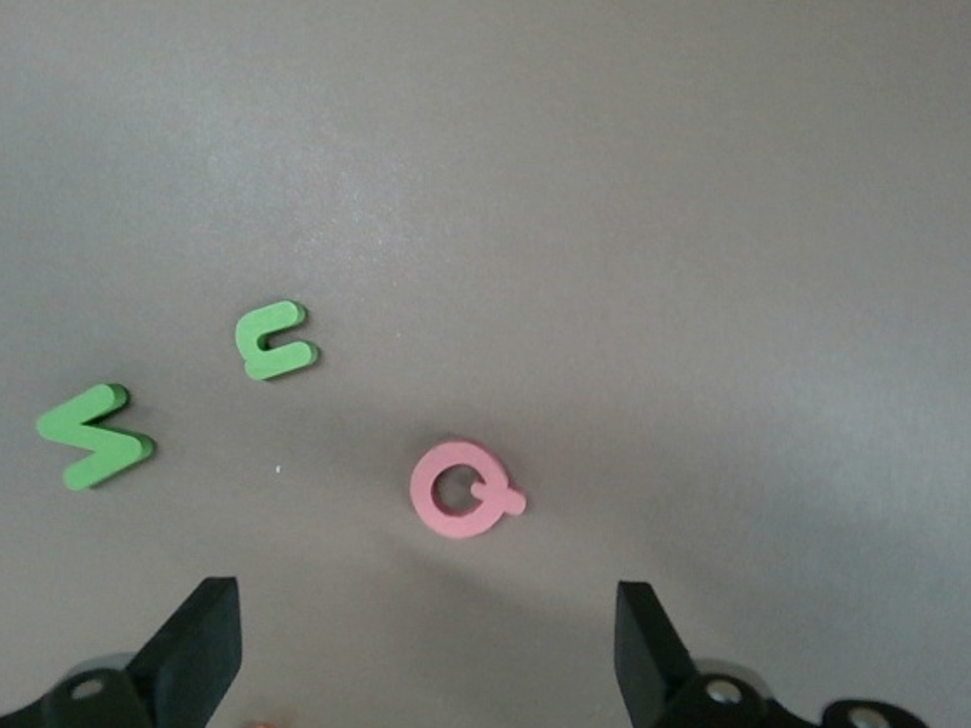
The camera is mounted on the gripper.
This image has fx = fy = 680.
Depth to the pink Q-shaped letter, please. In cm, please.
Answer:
around 22.5 cm
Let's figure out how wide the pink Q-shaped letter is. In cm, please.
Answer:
around 3.3 cm
